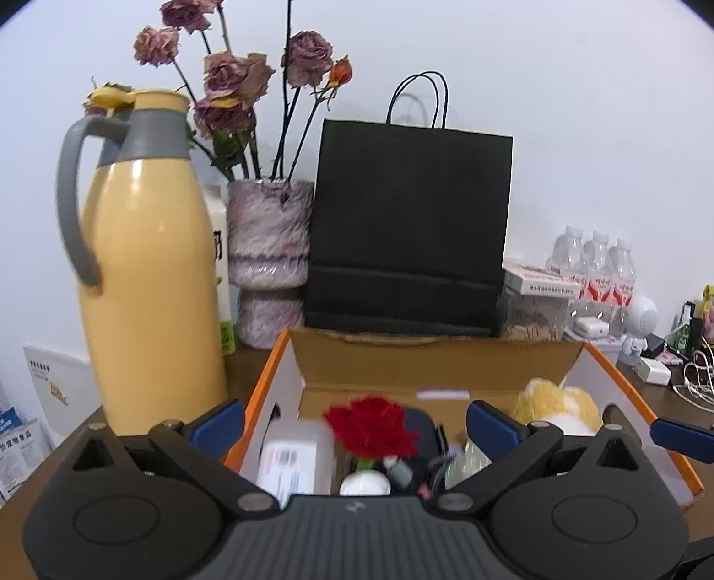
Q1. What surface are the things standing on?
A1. They are on a brown tabletop against a pale wall.

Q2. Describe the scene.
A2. A table against a pale wall holds a large yellow jug with a grey handle, a vase of dried-looking flowers, a black paper bag and some clear bottles. In front of them is an open box with orange edges, filled with assorted items including a red flower. Dark gripper parts show along the bottom of the view.

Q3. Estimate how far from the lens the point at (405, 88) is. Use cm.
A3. approximately 47.8 centimeters

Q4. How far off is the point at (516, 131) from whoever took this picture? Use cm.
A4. approximately 47.7 centimeters

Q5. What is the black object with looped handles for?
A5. Carrying shopping or gifts

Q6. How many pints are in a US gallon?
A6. There are 8 US pints in a US gallon.

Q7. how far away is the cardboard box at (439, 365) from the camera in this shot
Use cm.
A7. approximately 32.8 centimeters

